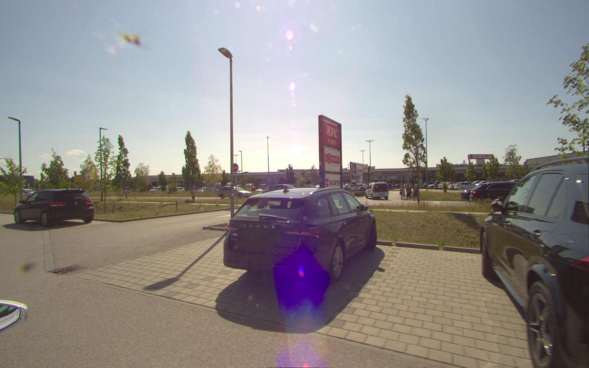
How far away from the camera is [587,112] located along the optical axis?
888 centimetres

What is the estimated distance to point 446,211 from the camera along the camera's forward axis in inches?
691

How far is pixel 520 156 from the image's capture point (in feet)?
109

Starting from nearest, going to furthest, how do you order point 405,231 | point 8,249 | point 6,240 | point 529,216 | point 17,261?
point 529,216, point 17,261, point 8,249, point 6,240, point 405,231

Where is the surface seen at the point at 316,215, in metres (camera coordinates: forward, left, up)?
(4.44, -0.32, -0.36)

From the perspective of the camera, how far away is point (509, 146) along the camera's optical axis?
33.5m

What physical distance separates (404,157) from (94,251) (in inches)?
680

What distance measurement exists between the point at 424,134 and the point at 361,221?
15860 mm

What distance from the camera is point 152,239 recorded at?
874 cm

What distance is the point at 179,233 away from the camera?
9819mm

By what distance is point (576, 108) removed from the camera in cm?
887

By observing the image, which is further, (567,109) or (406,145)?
(406,145)

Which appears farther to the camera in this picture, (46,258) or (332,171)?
(332,171)

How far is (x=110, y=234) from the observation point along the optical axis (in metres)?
9.71

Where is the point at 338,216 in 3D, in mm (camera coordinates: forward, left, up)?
(4950, -716, -427)

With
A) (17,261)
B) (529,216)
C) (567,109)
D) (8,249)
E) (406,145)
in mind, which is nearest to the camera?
(529,216)

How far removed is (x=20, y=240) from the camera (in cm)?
897

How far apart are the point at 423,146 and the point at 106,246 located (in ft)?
57.5

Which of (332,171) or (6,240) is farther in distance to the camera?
(332,171)

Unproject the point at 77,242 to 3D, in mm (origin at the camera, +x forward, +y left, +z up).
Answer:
(8483, 6117, -1418)

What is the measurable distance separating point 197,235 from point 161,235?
3.62ft

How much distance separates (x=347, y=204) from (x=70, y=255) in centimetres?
630

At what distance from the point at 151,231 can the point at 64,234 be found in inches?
106
